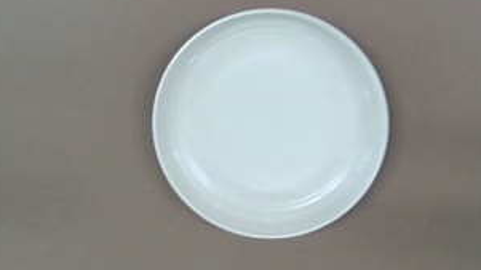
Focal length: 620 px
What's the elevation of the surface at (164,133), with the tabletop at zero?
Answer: The surface at (164,133) is 1.8 cm above the tabletop.
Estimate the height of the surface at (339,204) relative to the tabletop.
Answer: The surface at (339,204) is 1.8 cm above the tabletop.
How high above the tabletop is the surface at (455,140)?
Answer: The surface at (455,140) is 0.0 cm above the tabletop.
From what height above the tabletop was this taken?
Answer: The camera is 53.0 cm above the tabletop.
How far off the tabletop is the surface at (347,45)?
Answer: Measured up from the tabletop, the surface at (347,45) is at 2.3 cm.
